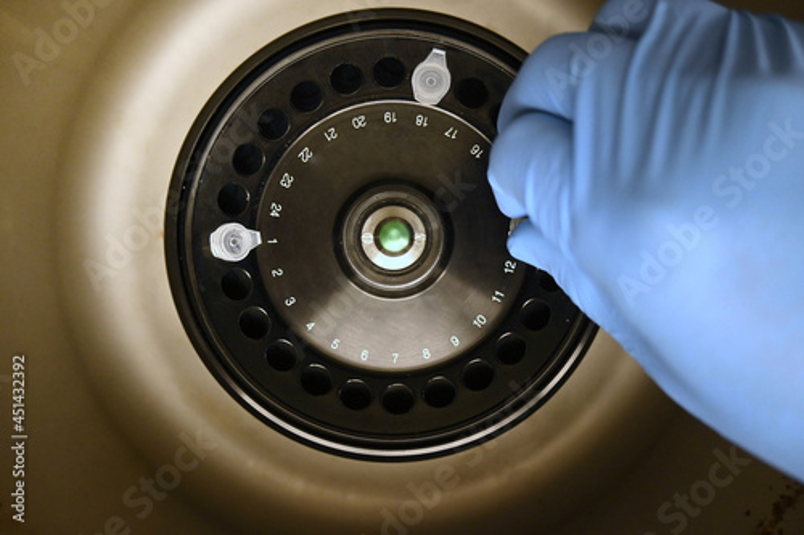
| sensor-to-point at (486, 347) distance | 420 mm |
| sensor-to-rotor center cap located at (393, 241) distance | 411 mm |
| the white capped tube located at (431, 79) camera range | 414 mm |
| the black rotor disc located at (365, 245) camera range | 412 mm |
